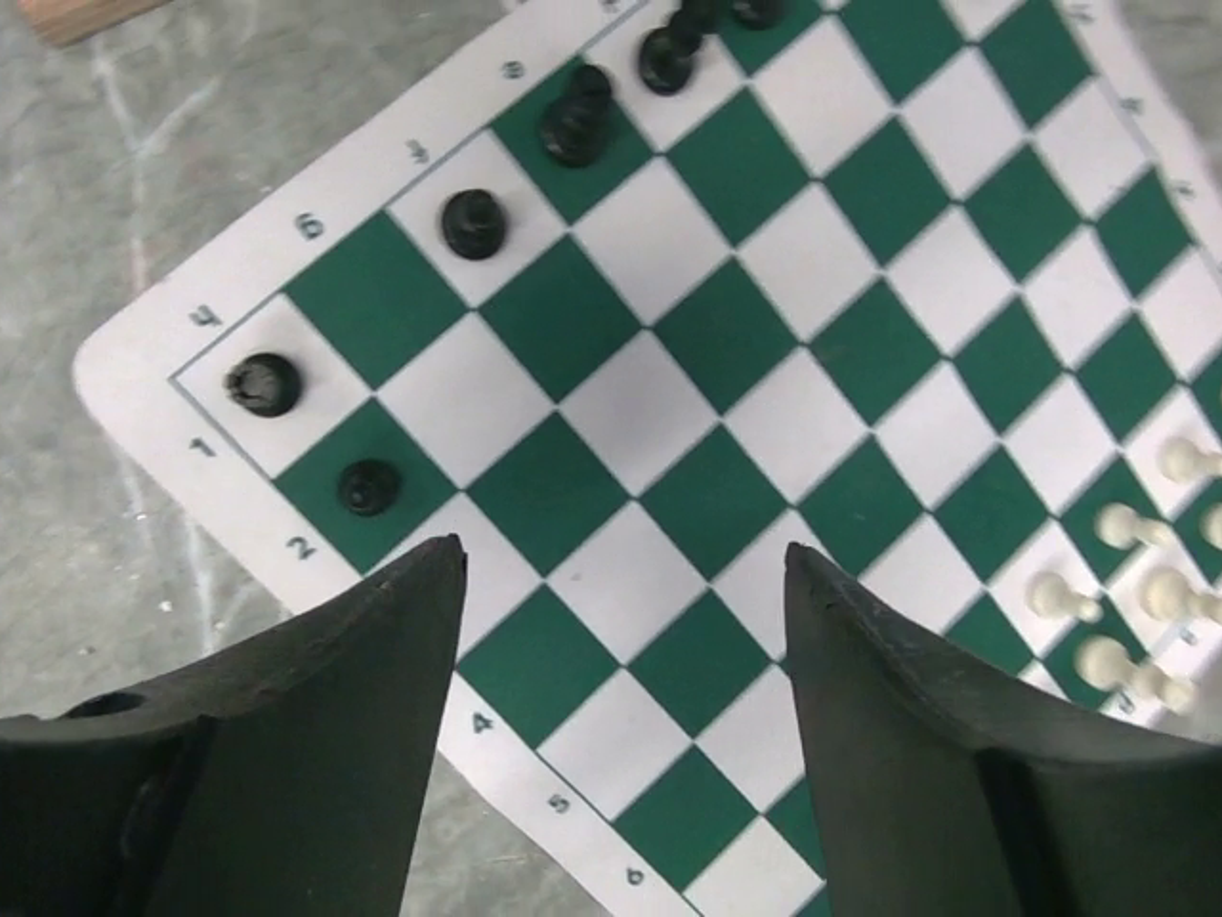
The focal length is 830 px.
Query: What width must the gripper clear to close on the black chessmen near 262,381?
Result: 0.018 m
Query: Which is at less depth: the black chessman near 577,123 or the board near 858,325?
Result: the black chessman
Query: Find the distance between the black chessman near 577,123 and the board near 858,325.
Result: 0.111 m
